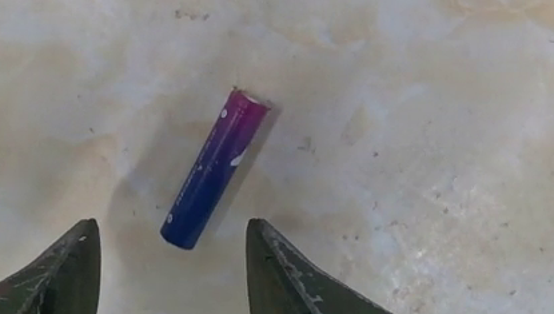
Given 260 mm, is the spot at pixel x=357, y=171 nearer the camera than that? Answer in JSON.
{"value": true}

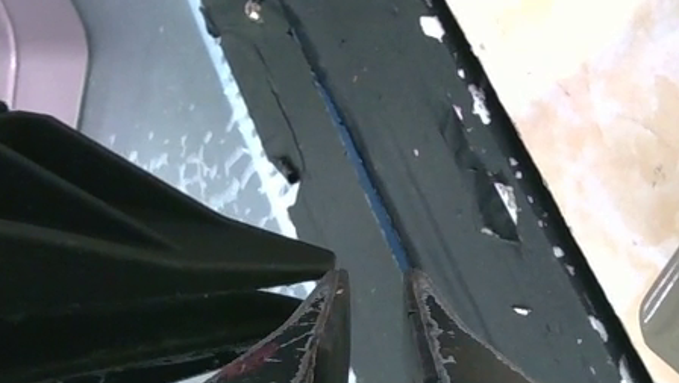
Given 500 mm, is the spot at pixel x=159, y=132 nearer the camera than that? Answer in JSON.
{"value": true}

